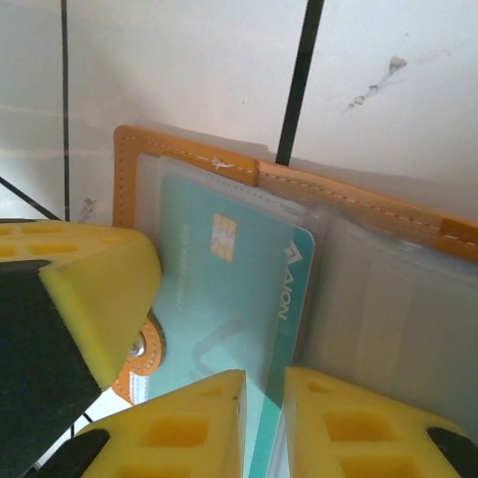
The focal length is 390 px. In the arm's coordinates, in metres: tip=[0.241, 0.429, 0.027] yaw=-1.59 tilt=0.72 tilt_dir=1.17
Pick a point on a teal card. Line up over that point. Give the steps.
Teal card: pixel (228, 299)
Spot straight below the gripper: (279, 378)
Offset right in the picture ≈ -0.016 m
Offset up in the picture ≈ 0.018 m
Picture right, in the arm's axes = (cos(yaw), sin(yaw)) = (cos(-1.59), sin(-1.59)) = (-0.019, -1.000)
Picture up, in the arm's axes = (-sin(yaw), cos(yaw)) = (1.000, -0.019)
Move = offset right * picture right + offset up * picture up = -0.016 * (-0.019, -1.000) + 0.018 * (1.000, -0.019) = (0.018, 0.016) m
Target = tip + move = (0.241, 0.429) + (0.018, 0.016) = (0.259, 0.445) m
Distance to move = sqrt(0.018^2 + 0.016^2) = 0.024 m
Lined up before the move (within 0.02 m)? 0.024 >= 0.02, so no
